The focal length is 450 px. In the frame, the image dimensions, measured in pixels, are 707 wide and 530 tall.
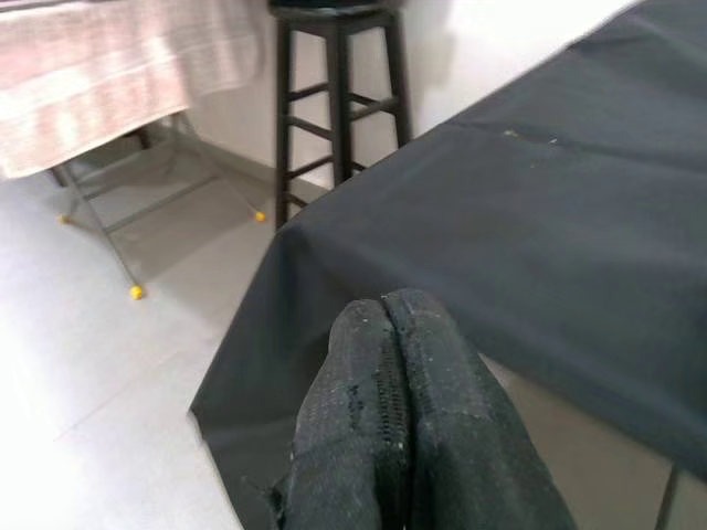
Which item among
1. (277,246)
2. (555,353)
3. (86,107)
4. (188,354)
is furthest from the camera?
(188,354)

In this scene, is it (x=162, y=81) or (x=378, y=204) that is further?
(x=162, y=81)

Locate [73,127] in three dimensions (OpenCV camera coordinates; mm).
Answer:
(-500, -238, 787)

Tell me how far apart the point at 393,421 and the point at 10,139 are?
903mm

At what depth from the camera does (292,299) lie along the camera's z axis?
1.011 ft

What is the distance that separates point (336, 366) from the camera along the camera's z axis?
0.07 m

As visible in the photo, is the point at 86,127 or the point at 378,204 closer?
the point at 378,204

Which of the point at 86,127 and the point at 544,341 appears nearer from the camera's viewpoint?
the point at 544,341

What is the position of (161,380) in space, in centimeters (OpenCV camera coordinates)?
(-43.8, 25.9, 99.9)

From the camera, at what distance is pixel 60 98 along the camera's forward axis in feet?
2.48

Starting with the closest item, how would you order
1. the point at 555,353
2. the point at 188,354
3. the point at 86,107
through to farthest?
the point at 555,353 → the point at 86,107 → the point at 188,354

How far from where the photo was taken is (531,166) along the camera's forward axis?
31.5 cm

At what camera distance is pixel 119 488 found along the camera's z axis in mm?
831

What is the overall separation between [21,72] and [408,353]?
882 millimetres

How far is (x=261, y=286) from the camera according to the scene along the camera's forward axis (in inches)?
11.96

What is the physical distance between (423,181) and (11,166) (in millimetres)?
762

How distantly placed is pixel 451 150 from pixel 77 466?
36.68 inches

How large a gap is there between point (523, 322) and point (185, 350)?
3.240ft

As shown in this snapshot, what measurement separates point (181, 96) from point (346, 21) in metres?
0.36

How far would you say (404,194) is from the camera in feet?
1.00

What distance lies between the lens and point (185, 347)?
106.2 cm

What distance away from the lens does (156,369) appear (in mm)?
1020

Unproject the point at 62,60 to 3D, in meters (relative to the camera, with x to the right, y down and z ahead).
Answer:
(-0.486, -0.333, 0.736)
